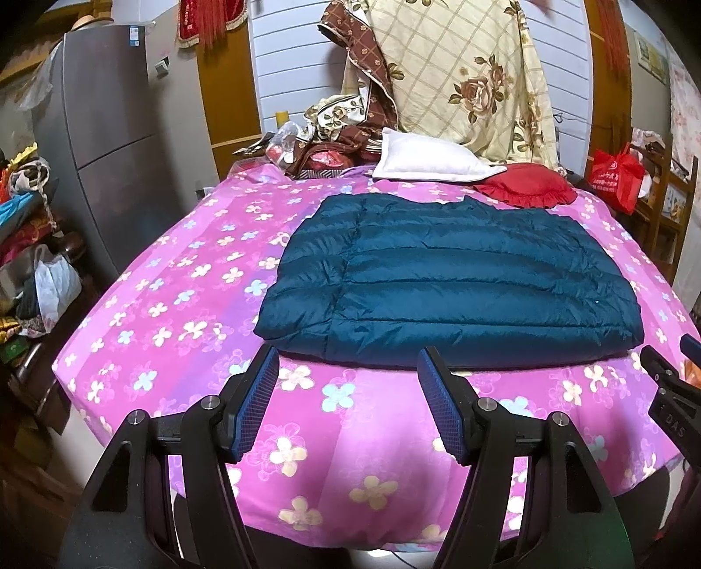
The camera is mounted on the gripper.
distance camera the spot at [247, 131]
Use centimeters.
about 116.8 cm
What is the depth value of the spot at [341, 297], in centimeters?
about 29.3 cm
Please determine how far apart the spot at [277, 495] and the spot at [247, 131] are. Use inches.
about 57.9 in
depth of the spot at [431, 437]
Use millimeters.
about 223 mm
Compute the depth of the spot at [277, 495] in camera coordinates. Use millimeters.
about 186 mm
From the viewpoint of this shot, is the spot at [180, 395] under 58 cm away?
yes
